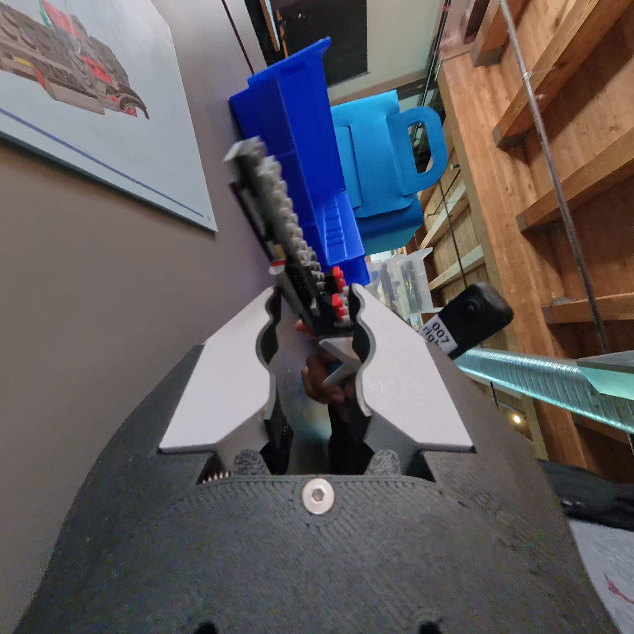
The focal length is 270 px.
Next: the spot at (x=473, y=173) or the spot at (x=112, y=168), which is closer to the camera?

spot at (x=112, y=168)

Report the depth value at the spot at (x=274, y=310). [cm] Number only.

12

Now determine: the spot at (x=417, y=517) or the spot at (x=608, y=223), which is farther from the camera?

spot at (x=608, y=223)

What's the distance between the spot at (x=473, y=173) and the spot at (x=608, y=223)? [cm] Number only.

164

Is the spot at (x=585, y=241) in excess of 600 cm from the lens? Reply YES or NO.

NO

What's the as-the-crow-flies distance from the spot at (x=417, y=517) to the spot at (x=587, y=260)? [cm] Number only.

411

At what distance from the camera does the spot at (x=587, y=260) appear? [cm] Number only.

288

